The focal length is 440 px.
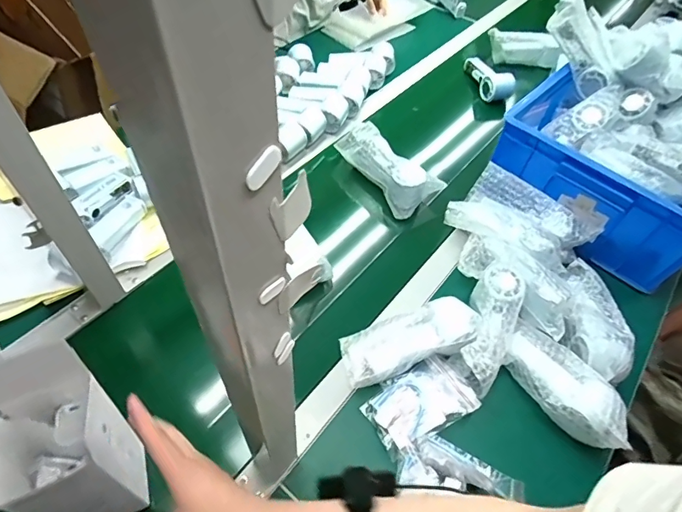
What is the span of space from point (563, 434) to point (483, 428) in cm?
10.0

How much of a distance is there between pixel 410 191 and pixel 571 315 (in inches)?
12.33

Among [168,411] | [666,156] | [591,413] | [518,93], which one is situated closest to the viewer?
[591,413]

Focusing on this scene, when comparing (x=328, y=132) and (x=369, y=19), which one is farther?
(x=369, y=19)

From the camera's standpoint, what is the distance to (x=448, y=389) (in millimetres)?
563

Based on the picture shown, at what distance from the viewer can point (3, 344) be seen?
58.3cm

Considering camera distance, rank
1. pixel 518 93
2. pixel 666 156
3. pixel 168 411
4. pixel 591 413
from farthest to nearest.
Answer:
pixel 518 93 > pixel 666 156 > pixel 168 411 > pixel 591 413

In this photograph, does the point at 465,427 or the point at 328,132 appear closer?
the point at 465,427

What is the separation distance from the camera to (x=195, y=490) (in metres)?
0.321

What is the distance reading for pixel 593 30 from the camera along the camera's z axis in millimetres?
768

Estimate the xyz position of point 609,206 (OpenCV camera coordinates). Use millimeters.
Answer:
(401, -74, 653)

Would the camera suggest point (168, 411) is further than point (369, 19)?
No

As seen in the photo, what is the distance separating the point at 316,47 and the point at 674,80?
2.504ft

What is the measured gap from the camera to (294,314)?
699mm

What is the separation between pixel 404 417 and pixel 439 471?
0.241 ft

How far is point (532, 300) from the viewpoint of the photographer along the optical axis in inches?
24.73

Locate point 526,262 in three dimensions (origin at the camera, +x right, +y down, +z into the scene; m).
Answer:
(0.273, 0.010, 0.643)

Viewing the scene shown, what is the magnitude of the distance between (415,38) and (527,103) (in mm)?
776

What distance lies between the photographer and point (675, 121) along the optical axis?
73.8cm

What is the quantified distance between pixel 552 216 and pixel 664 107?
0.305 metres

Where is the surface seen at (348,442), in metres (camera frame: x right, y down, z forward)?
(0.009, 0.229, 0.538)

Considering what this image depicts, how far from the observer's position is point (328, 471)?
520 millimetres

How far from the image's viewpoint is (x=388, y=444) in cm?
52.7
